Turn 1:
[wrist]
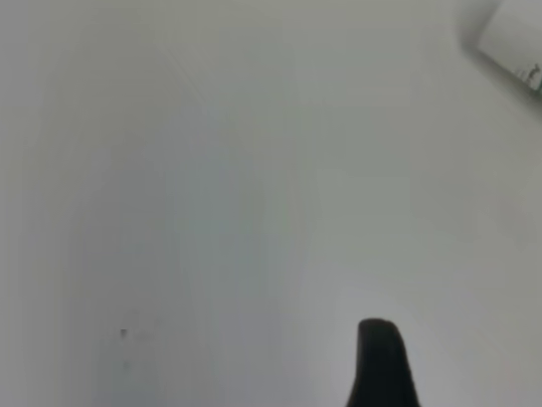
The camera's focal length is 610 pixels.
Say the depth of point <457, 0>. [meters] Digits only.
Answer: 0.505
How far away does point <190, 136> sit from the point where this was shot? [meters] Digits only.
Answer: 0.464
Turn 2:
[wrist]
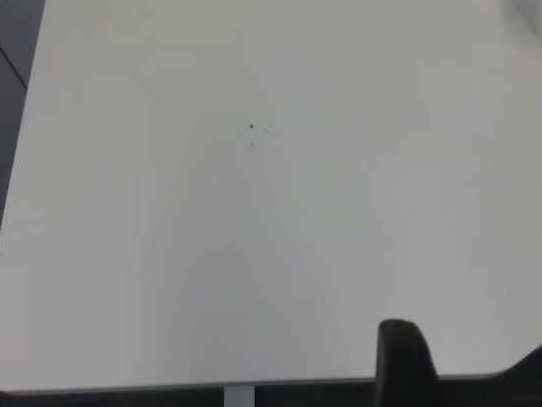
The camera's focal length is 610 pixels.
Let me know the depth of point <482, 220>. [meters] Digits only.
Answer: 0.509
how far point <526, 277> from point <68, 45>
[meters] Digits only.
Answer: 0.482
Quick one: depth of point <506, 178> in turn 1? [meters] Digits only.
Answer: 0.459
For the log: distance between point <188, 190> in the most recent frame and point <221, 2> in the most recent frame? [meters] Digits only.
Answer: 0.219
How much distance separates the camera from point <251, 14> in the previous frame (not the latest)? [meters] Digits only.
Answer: 0.497
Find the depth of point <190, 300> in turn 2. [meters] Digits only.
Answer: 0.494
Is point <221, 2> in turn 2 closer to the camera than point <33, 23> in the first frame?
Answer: No.
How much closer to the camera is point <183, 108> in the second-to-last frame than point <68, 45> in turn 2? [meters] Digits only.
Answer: 0.155
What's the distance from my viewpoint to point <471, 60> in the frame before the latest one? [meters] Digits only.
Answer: 0.489
